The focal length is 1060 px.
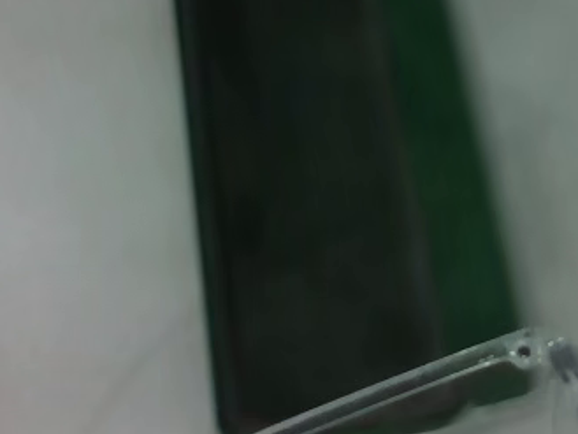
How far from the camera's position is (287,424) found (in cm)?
29.6

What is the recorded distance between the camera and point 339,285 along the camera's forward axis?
12.28 inches

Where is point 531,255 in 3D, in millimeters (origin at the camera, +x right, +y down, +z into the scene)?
(74, 12, 322)

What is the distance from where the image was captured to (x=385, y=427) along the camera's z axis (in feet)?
0.975

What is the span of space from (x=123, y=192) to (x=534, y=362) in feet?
0.432

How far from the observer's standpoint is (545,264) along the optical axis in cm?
32.1

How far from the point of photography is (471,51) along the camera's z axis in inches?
13.73

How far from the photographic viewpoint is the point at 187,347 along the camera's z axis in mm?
307

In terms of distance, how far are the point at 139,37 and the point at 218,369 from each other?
0.370 feet

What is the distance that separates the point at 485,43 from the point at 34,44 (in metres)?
0.145

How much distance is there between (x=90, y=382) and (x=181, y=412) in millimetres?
26

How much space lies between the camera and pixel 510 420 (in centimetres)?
30.1

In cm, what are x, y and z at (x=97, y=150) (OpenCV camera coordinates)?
(-5.7, -2.0, 32.9)

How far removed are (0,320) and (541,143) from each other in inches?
6.76

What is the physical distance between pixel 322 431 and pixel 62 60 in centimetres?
14.1

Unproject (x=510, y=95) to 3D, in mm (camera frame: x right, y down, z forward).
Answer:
(73, -40, 343)

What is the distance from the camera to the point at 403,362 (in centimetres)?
30.3

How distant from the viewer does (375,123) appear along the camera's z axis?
334 millimetres
